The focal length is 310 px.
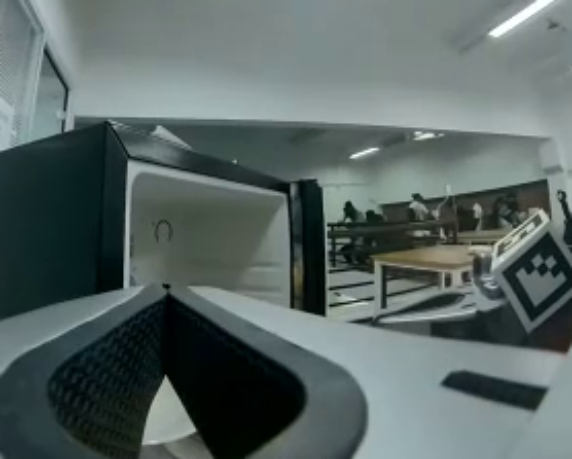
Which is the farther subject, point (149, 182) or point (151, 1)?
point (151, 1)

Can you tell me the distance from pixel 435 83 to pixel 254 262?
458.9 centimetres

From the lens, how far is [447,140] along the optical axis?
5148 millimetres

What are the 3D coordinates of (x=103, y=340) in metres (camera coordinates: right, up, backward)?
(-0.045, -0.032, -0.074)

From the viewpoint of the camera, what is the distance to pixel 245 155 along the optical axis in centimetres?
386.0

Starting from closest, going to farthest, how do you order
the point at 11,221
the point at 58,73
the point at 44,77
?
the point at 11,221
the point at 44,77
the point at 58,73

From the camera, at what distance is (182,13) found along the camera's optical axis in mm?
2609

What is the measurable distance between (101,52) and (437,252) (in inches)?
149.33

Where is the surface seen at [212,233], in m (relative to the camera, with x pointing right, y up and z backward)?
(-0.128, -0.010, -0.565)

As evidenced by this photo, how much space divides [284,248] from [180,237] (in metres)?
0.196

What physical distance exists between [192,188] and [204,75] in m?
2.997

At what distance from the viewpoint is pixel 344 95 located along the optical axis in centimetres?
351.1

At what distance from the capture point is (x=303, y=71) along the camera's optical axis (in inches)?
128.67

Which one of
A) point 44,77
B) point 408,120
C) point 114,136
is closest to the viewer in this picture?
point 114,136

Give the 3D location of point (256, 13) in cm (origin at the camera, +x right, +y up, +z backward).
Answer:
(-17.2, 230.9, -290.7)

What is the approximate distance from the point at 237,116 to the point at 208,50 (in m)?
0.773

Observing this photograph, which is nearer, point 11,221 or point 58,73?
point 11,221

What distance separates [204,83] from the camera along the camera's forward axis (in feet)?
9.215

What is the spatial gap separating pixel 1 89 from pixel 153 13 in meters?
2.241

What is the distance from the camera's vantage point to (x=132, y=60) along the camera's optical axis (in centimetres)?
244.8

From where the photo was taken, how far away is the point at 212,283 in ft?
1.868

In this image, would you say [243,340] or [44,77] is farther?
[44,77]

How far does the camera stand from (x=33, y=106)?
1.307m
